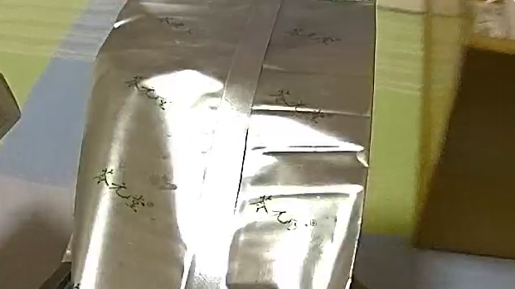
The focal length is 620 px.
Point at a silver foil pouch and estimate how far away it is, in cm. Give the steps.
Location: (225, 156)
Edges: (75, 194), (360, 223)
Size in pixels = √((360 - 75)² + (223 - 194)²) = 286 px
Physical size ≈ 6.1 cm
Distance = focal length · physical size / size in pixels = 620 · 6.1 / 286 = 13.2 cm
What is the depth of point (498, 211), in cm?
23.9
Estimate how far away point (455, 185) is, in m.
0.23
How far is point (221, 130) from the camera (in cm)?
13.6
